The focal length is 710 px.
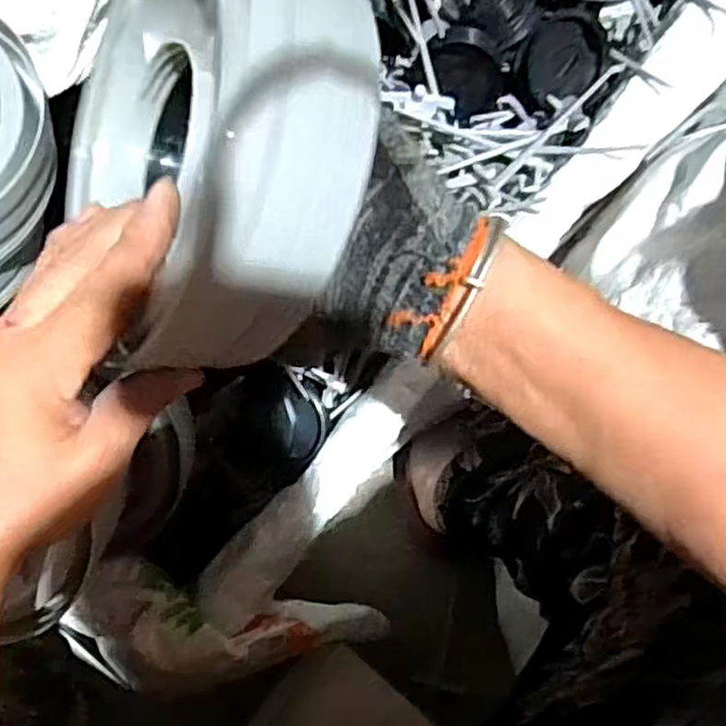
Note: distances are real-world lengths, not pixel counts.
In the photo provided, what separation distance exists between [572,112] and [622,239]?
0.100 m

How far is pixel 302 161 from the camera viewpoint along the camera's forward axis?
214 mm

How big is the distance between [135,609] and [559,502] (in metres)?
0.288

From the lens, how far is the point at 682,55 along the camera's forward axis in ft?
1.990

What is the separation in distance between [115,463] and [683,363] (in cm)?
21.3

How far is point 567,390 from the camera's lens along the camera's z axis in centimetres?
28.3

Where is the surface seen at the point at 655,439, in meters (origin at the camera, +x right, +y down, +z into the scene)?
(0.104, 0.032, 0.273)

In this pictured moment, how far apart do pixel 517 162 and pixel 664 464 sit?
1.186ft

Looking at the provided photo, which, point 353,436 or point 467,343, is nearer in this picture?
point 467,343

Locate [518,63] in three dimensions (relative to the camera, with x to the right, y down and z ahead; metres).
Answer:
(0.113, -0.223, 0.609)

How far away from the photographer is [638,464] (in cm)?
27.9

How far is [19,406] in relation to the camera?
0.718 ft

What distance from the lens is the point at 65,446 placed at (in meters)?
0.234

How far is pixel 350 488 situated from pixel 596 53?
0.391 meters

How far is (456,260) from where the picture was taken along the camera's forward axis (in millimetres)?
279

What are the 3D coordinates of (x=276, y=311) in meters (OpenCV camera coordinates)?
(-0.030, -0.014, 0.235)

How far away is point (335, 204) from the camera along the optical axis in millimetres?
226

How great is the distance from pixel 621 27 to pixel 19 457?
0.581 metres

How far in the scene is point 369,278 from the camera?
284mm
